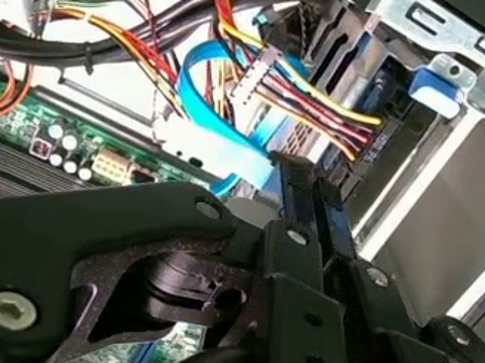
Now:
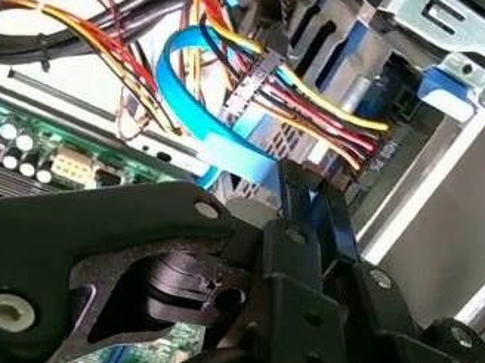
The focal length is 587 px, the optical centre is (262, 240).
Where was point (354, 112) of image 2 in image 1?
[352, 108]
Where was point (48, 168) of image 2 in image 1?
[89, 167]
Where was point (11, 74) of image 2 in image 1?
[61, 80]
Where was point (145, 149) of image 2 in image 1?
[179, 154]
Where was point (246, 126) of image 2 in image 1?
[267, 129]
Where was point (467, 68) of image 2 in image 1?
[455, 69]
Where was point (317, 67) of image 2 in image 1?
[328, 73]
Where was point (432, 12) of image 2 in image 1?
[415, 15]
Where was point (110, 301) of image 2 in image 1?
on the gripper
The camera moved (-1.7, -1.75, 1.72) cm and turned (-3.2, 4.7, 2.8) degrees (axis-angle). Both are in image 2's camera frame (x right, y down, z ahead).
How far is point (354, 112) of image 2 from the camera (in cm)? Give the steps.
Same point in image 1: (352, 108)
Lens distortion: small
Without the rotation = (352, 108) rotated by (3.2, -4.7, -2.8) degrees = (297, 71)
Disparity in x = 297 − 354 = -57 px
Pixels from centre = 297 − 262 = 35 px
Depth = (focal length × move right − pixels from centre × move ahead) ÷ disparity = (587 × (-1.7) − 35 × 1.72) ÷ (-57) = (-997.9 − 60.2) ÷ (-57) = -1058.1 ÷ (-57) = 18.6 cm
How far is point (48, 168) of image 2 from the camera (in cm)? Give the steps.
Same point in image 1: (89, 167)
Lens distortion: small
Without the rotation = (89, 167) rotated by (3.2, -4.7, -2.8) degrees = (29, 141)
Disparity in y = 141 − 168 = -27 px
Pixels from centre = 141 − 240 = -99 px
Depth = (focal length × move down − pixels from centre × move ahead) ÷ disparity = (587 × (-1.75) − (-99) × 1.72) ÷ (-27) = (-1027.25 − (-170.28)) ÷ (-27) = -856.97 ÷ (-27) = 31.7 cm
